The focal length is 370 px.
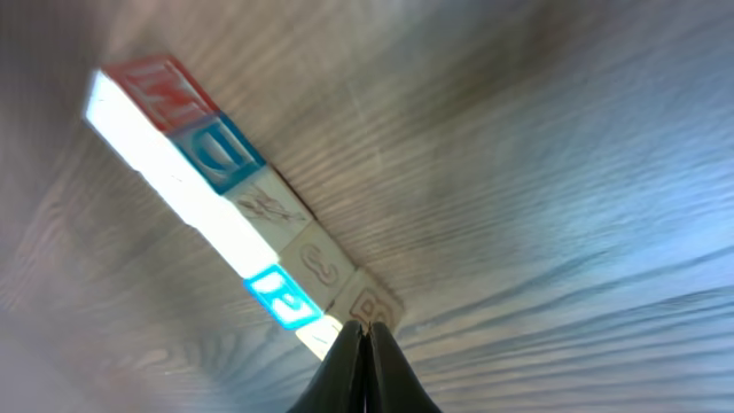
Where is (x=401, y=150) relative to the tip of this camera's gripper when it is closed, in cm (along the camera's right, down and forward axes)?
(1.3, -5.3, 3.2)

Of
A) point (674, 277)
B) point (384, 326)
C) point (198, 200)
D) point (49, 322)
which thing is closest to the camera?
point (384, 326)

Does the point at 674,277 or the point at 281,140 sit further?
the point at 281,140

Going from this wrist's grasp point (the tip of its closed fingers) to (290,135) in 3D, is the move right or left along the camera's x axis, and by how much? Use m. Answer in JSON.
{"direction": "left", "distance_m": 0.028}

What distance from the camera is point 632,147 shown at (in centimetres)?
9.7

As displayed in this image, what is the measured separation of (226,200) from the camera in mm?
139

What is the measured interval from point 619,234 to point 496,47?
0.066 meters

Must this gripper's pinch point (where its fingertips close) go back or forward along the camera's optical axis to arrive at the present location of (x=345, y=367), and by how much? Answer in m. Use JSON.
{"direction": "back", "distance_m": 0.027}

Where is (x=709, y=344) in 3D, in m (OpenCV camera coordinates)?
(0.107, 0.043, 0.115)

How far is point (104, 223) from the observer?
0.262 m

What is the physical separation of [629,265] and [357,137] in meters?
0.096

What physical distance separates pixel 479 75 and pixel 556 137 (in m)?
0.028

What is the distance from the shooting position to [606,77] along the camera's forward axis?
3.59 inches

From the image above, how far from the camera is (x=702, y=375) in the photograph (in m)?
0.121

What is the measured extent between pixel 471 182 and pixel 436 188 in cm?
1.3

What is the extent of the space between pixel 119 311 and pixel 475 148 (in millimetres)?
369

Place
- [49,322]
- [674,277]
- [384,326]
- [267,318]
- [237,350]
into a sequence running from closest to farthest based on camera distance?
1. [384,326]
2. [674,277]
3. [267,318]
4. [237,350]
5. [49,322]

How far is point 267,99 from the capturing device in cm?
14.1

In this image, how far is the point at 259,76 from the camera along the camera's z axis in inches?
5.40

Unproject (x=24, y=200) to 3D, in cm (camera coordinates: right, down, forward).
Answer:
(-28.4, -0.4, 30.9)

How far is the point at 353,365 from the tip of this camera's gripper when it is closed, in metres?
0.025

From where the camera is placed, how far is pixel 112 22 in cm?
15.7

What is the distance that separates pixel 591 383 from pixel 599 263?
0.059 metres

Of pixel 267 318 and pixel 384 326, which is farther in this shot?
pixel 267 318

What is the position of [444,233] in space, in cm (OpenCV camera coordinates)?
(3.0, 1.1, 13.7)

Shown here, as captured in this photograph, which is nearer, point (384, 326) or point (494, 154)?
point (384, 326)

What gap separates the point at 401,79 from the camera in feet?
0.375
